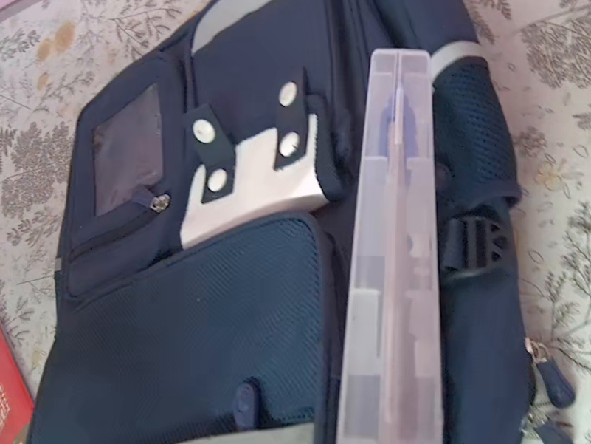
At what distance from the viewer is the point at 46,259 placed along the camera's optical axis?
1.896ft

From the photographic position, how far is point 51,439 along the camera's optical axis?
13.11 inches

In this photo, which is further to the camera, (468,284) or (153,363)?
(153,363)

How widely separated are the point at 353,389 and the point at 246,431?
15.1 cm

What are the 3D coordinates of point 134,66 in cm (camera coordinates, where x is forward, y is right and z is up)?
(43.8, -12.6, 11.9)

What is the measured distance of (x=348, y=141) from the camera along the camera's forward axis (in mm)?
267

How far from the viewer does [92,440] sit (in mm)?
307

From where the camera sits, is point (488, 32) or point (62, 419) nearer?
point (488, 32)

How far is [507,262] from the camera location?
0.234m

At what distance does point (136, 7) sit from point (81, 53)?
0.095 m

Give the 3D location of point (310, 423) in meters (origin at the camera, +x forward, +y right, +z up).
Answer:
(0.201, 0.008, -0.075)

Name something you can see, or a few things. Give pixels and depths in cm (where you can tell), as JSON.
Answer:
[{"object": "student bag", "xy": [179, 320], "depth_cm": 28.7}, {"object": "clear case", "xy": [389, 282]}]

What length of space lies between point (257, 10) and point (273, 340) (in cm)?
21.5

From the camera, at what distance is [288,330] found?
0.227 meters

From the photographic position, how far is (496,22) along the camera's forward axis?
1.008 feet

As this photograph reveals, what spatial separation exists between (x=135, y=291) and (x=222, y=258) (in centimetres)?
7.8

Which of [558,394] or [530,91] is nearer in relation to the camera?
[558,394]

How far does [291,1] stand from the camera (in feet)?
1.066
